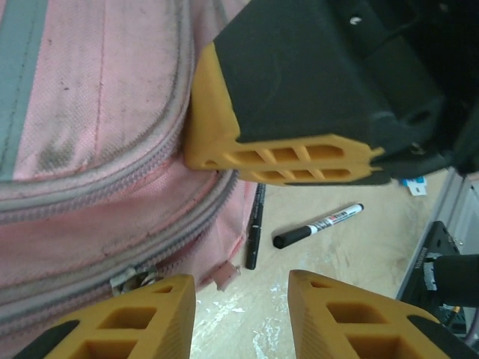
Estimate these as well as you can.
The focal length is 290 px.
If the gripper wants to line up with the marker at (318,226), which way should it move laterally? right
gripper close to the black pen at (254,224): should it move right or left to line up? right
